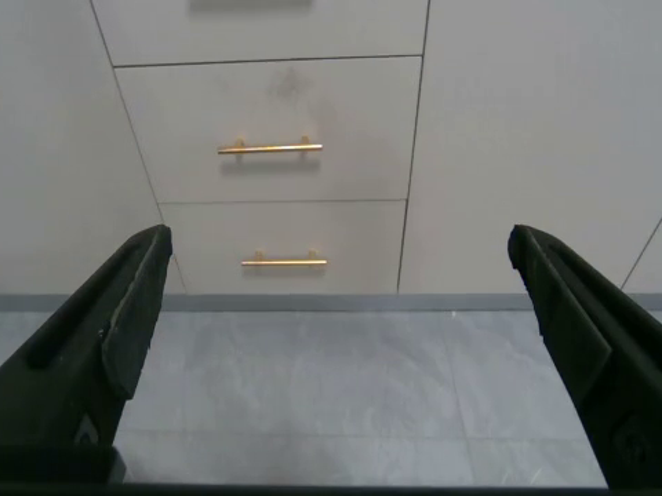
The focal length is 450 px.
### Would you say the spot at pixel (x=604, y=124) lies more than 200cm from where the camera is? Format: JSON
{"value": false}

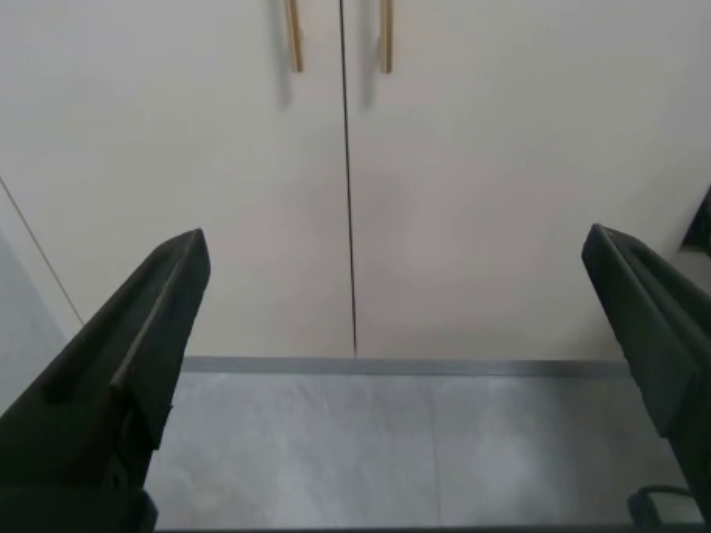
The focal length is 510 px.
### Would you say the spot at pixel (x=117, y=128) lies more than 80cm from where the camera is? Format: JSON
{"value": false}

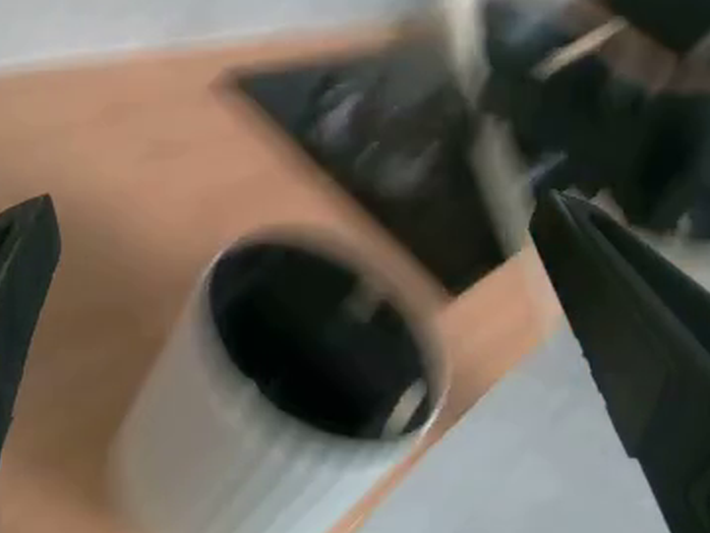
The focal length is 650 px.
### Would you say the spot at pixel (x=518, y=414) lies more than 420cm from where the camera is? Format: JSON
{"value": false}

